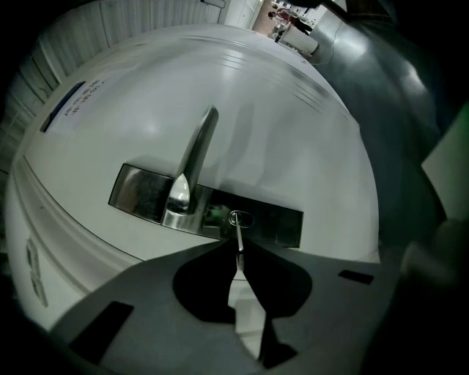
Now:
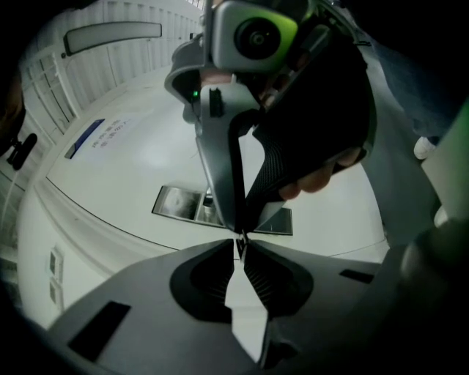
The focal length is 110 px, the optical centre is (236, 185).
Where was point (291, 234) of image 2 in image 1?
[296, 244]
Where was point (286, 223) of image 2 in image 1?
[294, 231]
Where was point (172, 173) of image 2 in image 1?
[140, 144]
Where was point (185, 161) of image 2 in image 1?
[160, 127]
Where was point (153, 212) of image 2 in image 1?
[110, 203]
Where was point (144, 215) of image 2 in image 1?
[101, 207]
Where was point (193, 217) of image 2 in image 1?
[160, 217]
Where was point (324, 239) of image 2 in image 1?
[328, 249]
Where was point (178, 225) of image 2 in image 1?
[141, 225]
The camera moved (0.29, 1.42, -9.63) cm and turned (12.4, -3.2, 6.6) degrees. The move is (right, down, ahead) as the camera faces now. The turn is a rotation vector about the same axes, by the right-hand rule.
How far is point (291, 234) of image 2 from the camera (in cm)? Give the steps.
In image 1: (296, 244)
Lens distortion: too large to triangulate
Depth ≈ 24.2 cm
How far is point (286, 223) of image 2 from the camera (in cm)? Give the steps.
In image 1: (294, 231)
Lens distortion: too large to triangulate
Depth ≈ 25.0 cm
